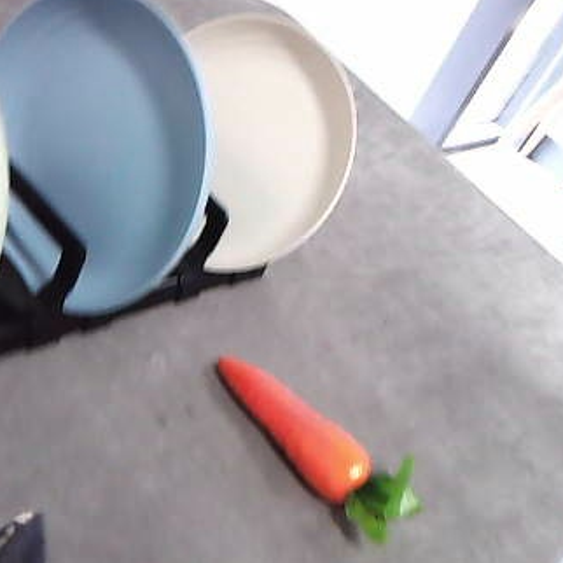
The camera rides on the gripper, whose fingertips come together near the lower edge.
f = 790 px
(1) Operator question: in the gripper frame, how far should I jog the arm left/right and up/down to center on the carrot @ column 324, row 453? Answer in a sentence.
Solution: Aligning the claw with the carrot @ column 324, row 453 in the gripper's frame takes 0.6 centimetres to the right and 16.6 centimetres down.
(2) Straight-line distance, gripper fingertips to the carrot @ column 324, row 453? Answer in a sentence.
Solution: The carrot @ column 324, row 453 sits 40.9 centimetres from the gripper's fingertips.
